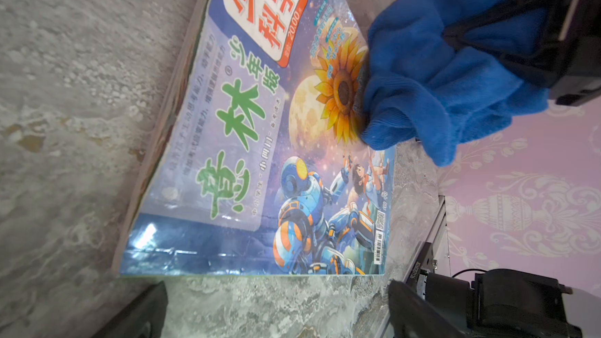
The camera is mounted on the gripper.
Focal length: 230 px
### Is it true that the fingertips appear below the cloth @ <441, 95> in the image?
Yep.

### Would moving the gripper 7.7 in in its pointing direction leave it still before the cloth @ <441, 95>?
Nope

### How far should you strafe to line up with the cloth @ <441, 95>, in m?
The left/right displacement of the cloth @ <441, 95> relative to the tool tip is 0.124 m to the right.

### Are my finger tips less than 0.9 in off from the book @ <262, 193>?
Nope

